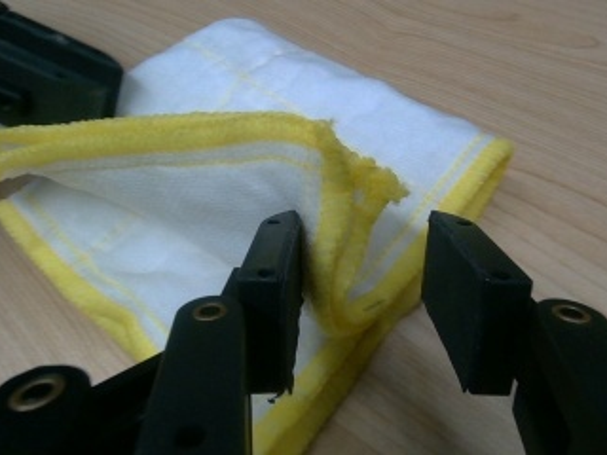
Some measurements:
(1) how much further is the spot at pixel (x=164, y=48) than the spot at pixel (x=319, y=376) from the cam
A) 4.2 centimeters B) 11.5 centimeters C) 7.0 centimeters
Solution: B
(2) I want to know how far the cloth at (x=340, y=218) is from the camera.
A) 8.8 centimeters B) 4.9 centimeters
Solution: A
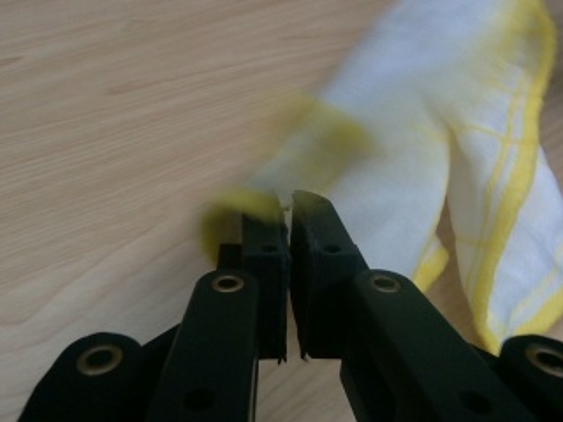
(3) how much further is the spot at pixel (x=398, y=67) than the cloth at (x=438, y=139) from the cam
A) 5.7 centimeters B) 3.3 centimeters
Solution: B
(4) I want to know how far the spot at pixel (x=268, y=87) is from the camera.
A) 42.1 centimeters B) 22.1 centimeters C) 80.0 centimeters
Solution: B
